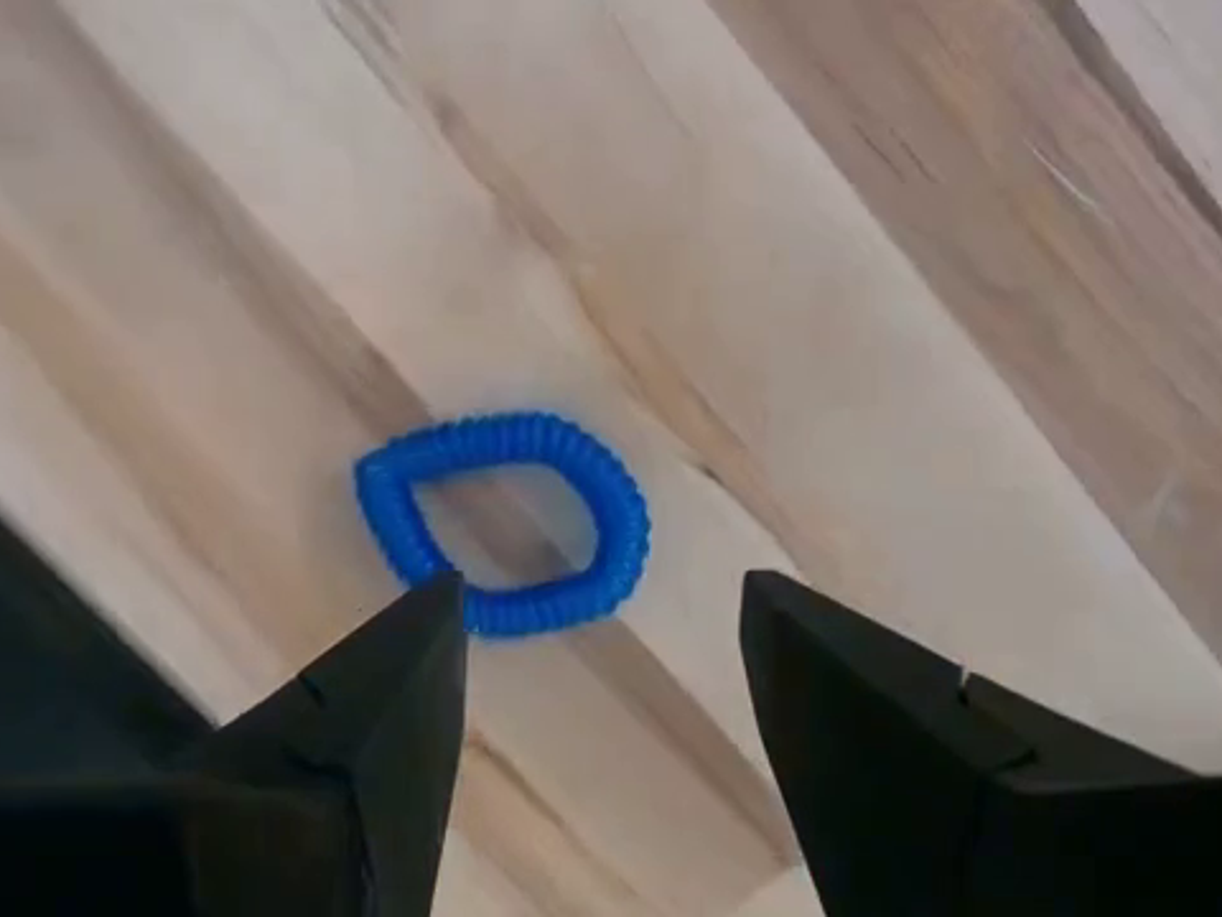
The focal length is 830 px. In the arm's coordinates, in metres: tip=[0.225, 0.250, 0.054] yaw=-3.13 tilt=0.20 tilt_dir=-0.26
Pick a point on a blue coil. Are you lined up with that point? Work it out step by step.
Blue coil: at (528, 436)
Spot straight below the gripper: (650, 457)
Gap right in the picture ≈ -0.024 m
Gap up in the picture ≈ 0.006 m
Picture right, in the arm's axes = (cos(yaw), sin(yaw)) = (cos(-3.13), sin(-3.13)) = (-1.000, -0.012)
Picture up, in the arm's axes = (-sin(yaw), cos(yaw)) = (0.012, -1.000)
Move = gap right × picture right + gap up × picture up = -0.024 × (-1.000, -0.012) + 0.006 × (0.012, -1.000) = (0.024, -0.006) m
New position = tip + move = (0.225, 0.250) + (0.024, -0.006) = (0.249, 0.244) m
Length of the move = √(0.024² + (-0.006)²) = 0.025 m
Lined up (within 0.02 m)? 0.025 ≥ 0.02, so no
